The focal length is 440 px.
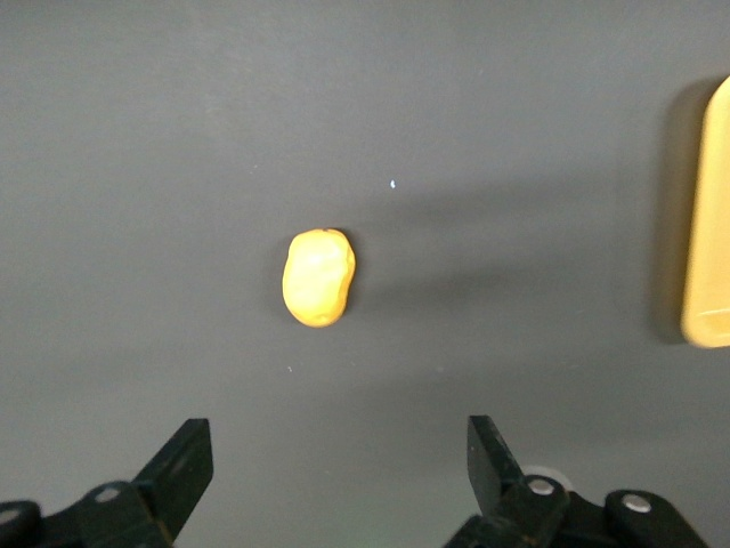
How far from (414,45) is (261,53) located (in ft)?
0.42

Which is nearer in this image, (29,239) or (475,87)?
(475,87)

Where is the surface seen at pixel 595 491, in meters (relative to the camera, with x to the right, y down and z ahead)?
(0.277, 0.259, 0.534)

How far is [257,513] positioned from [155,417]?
172 mm

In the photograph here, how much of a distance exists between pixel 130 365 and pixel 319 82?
0.34m

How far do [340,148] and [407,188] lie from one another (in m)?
0.07

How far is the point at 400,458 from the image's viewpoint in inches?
20.06

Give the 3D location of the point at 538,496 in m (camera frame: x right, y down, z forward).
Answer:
(0.039, 0.050, 0.101)

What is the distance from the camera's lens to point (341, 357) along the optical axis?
0.47m

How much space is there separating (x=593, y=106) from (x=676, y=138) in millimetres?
86

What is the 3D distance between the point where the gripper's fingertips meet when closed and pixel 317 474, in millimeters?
390

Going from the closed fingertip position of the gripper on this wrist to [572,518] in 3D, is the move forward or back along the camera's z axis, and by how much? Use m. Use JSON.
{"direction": "back", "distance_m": 0.065}

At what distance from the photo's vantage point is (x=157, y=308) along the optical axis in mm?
440

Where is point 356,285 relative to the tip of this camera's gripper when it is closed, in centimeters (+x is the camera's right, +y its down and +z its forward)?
(-0.2, -5.5, 27.5)

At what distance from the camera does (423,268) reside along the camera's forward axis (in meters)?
0.43

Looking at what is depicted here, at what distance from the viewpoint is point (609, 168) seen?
406 mm

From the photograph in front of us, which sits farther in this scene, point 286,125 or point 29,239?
point 29,239

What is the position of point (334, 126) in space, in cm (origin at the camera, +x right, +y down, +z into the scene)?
(-3.0, -13.4, 38.8)

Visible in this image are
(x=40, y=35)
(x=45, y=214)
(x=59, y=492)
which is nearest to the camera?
(x=40, y=35)

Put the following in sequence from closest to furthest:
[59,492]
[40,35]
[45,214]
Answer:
[40,35] → [45,214] → [59,492]

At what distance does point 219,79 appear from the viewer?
0.37 meters

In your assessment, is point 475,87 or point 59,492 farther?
point 59,492

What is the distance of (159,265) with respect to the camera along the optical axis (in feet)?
1.40

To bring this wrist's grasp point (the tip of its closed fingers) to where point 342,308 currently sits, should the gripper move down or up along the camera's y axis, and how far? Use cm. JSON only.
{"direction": "up", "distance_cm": 3.5}

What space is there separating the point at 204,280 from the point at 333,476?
27.2 centimetres

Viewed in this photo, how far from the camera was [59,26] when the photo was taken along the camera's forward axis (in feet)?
1.17

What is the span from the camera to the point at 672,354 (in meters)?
0.47
